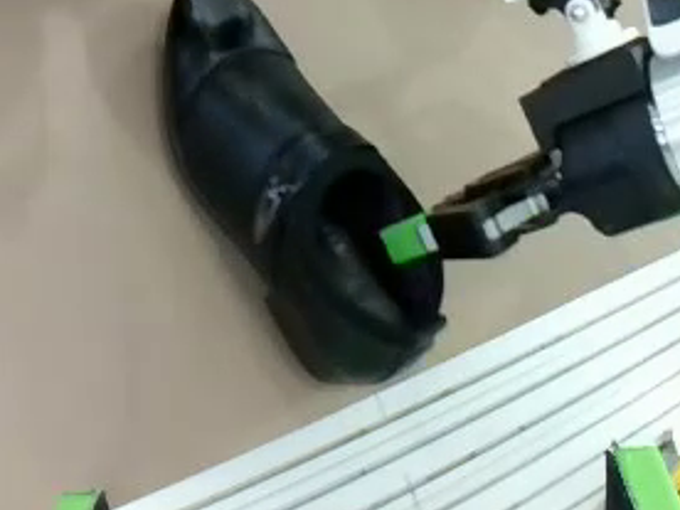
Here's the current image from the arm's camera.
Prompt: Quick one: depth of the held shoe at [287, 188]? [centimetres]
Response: about 48.0 centimetres

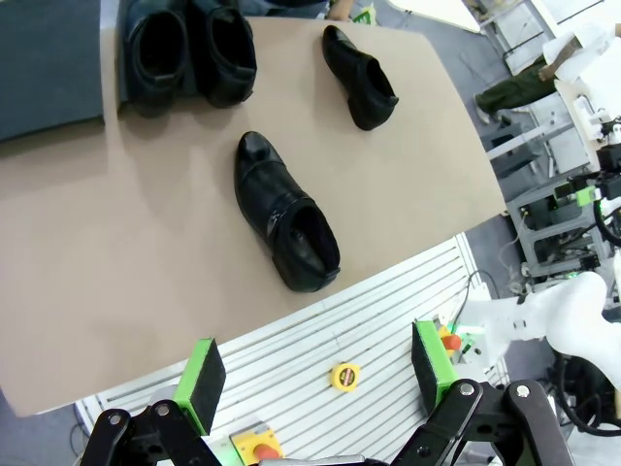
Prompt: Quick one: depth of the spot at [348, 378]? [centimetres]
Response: about 69.5 centimetres

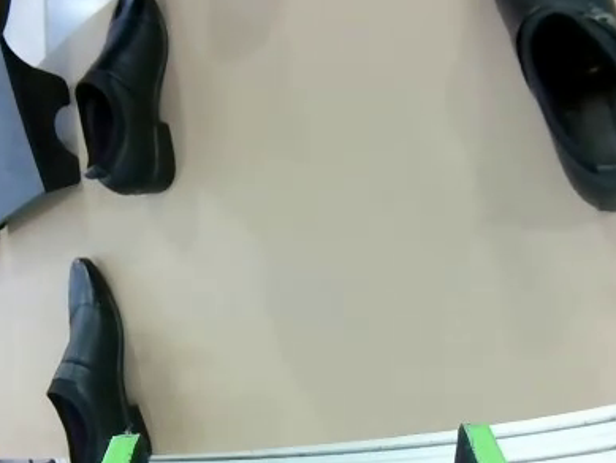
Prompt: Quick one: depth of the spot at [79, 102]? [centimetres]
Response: about 59.5 centimetres

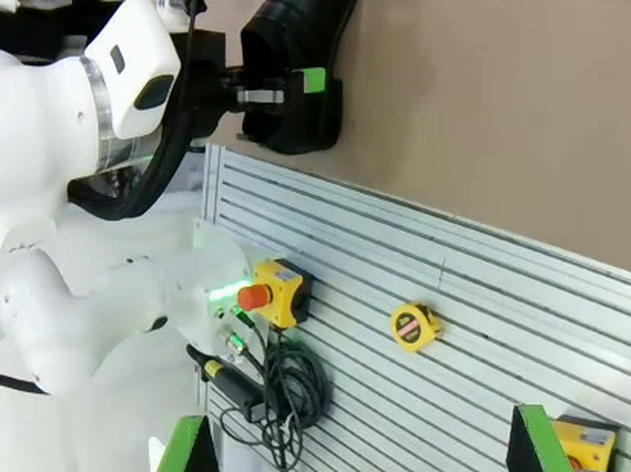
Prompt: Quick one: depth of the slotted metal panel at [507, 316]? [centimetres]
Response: about 60.1 centimetres

